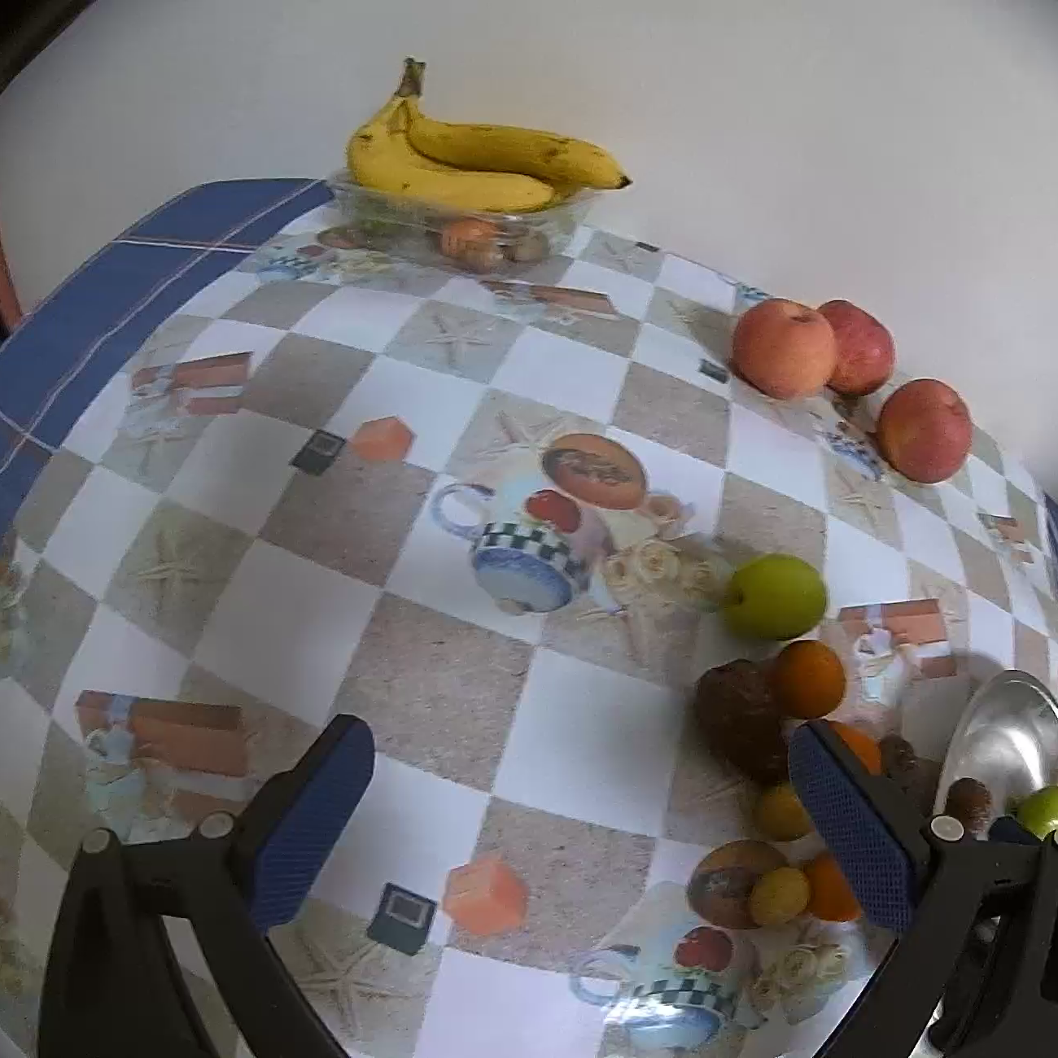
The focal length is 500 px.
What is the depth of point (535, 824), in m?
0.166
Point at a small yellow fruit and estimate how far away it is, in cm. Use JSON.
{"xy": [782, 890], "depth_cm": 15.4}
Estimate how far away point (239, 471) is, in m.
0.197
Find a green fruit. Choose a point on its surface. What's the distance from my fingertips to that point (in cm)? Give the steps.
Where the fingertips would meet: pixel (575, 703), depth ≈ 13.1 cm
Green fruit: pixel (778, 592), depth ≈ 19.5 cm
Forward = object depth − fingertip depth = 19.5 − 13.1 = 6.4 cm
Right of the fingertips ≈ 8.4 cm
Down from the fingertips ≈ -2.6 cm
Distance = √(forward² + right² + down²) = √(6.4² + 8.4² + (-2.6)²) = 10.9 cm
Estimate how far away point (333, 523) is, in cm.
19.9
